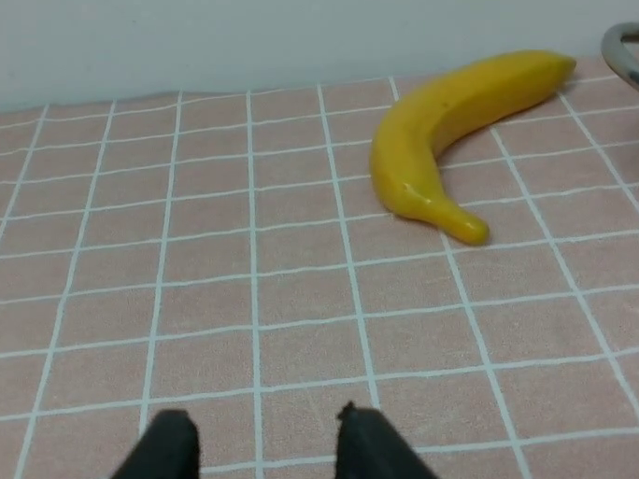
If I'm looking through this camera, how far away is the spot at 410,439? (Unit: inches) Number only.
12.9
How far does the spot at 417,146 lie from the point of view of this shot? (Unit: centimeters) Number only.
45.1
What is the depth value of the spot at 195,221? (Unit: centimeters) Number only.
46.3
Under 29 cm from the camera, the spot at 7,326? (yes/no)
no
